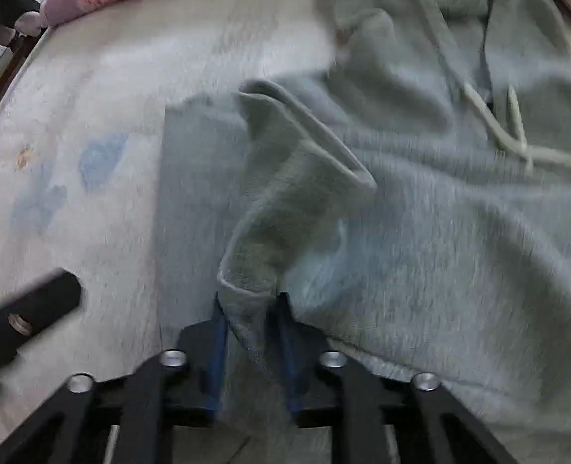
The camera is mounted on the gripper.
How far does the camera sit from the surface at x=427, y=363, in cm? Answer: 15.0 cm.
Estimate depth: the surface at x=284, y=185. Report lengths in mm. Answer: 134 mm.
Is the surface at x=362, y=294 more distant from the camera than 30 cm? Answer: Nope.
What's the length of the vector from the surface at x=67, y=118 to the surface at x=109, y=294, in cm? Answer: 23.0 cm.
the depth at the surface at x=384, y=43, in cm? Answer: 19.0 cm.
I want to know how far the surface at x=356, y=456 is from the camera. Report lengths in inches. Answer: 2.1 in.
